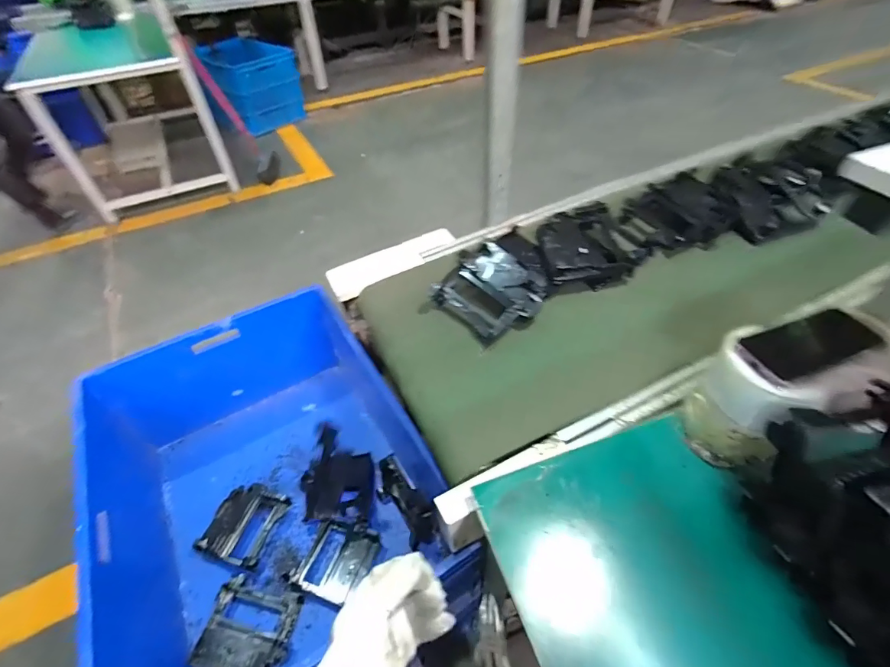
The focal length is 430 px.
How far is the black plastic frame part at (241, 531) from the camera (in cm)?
106.7
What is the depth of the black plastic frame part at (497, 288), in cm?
84.3
